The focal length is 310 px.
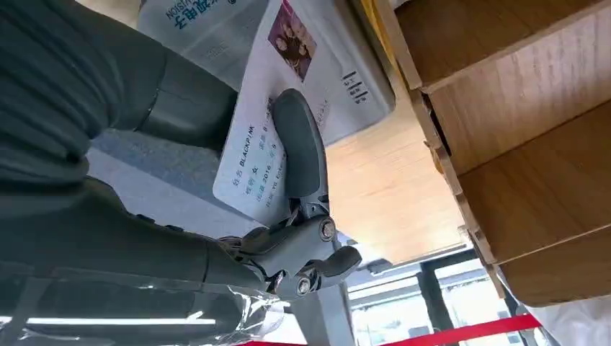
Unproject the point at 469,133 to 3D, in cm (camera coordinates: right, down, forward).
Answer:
(8.3, -2.1, 15.8)

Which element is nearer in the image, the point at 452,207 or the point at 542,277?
the point at 542,277

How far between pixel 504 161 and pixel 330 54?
10.9 centimetres

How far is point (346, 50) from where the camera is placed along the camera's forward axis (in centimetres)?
14.0

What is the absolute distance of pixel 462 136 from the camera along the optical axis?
0.522ft

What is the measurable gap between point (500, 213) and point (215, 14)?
16.2cm

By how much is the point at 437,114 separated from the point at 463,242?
44.3 cm

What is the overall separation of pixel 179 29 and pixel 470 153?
15.4 cm

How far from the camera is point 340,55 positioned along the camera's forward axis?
143 mm

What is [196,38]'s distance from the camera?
0.439 ft

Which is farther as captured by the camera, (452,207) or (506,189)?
(452,207)

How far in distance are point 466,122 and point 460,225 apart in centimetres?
34.8

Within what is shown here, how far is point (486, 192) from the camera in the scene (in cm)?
16.4

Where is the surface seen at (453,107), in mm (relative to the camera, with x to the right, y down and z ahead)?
(70, -32, 147)

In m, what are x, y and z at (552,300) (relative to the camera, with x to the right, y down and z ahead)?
(0.120, 0.061, 0.150)

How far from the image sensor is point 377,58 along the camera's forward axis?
15.7 cm

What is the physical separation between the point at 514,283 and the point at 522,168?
0.060 m

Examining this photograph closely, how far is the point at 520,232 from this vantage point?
14.7cm

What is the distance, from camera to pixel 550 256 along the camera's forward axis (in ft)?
0.514

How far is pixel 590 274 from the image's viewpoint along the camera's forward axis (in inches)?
5.74
